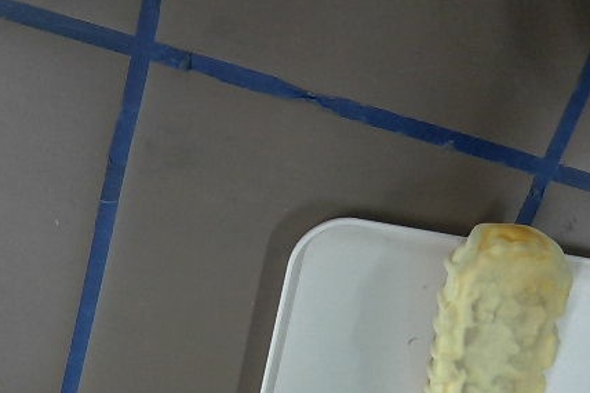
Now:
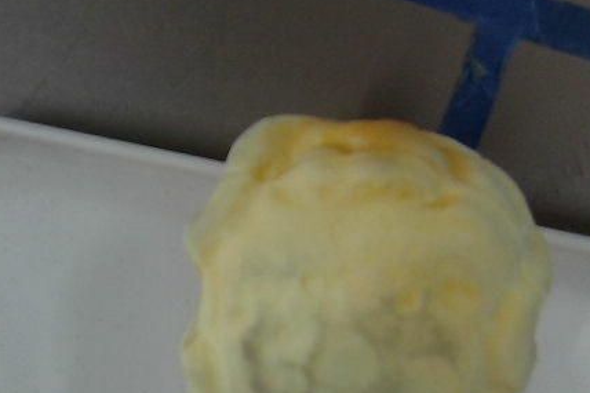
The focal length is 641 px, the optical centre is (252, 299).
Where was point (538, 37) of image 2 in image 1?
[558, 180]
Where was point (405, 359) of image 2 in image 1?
[529, 307]
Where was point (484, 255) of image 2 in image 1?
[555, 273]
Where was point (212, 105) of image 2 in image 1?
[431, 207]
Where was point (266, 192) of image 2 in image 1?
[484, 254]
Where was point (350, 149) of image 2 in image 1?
[511, 239]
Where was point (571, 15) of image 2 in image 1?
[570, 172]
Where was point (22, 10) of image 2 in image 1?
[357, 171]
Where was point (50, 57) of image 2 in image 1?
[366, 189]
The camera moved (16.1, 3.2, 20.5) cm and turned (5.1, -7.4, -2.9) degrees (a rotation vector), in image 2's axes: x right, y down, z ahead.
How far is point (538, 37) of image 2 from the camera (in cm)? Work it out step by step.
Match in image 1: (558, 180)
Lens distortion: small
Corrected for the turn = (558, 180) rotated by (-5.1, 7.4, 2.9) degrees = (667, 250)
Shift in y = 250 - 37 = 213 px
Pixels from centre = 250 - 299 = -49 px
Depth = (focal length * move down - pixels from centre * move ahead) / shift = (641 * 3.2 - (-49) * 20.5) / 213 = (2051.2 - (-1004.5)) / 213 = 3055.7 / 213 = 14.3 cm
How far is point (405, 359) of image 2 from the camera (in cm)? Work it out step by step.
Match in image 1: (529, 307)
Lens distortion: small
Corrected for the turn = (529, 307) rotated by (-5.1, 7.4, 2.9) degrees = (634, 384)
Shift in x = 634 - 405 = 229 px
Pixels from centre = 634 - 252 = 382 px
Depth = (focal length * move right - pixels from centre * move ahead) / shift = (641 * 16.1 - 382 * 20.5) / 229 = (10320.1 - 7831) / 229 = 2489.1 / 229 = 10.9 cm
